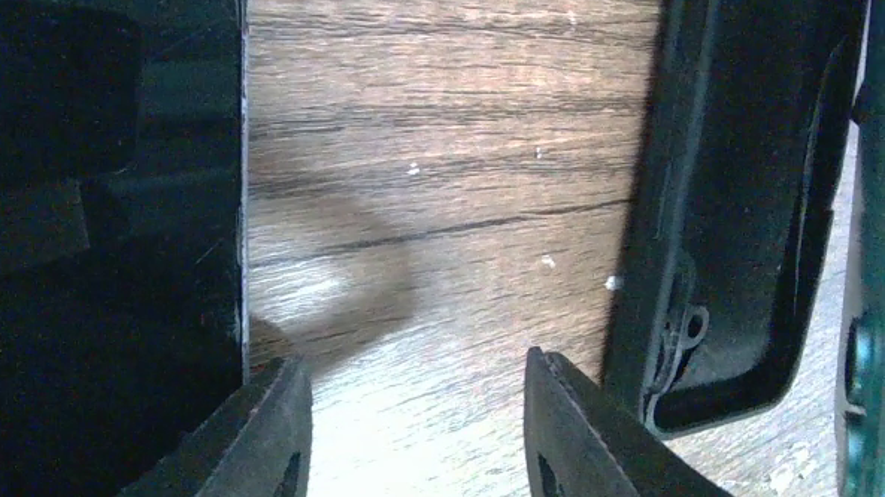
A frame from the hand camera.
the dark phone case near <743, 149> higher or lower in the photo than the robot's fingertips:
Higher
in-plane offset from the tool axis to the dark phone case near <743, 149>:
Right by 87 mm, then up by 13 mm
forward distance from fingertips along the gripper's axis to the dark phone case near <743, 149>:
71 mm
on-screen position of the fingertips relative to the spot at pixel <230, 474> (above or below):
Above
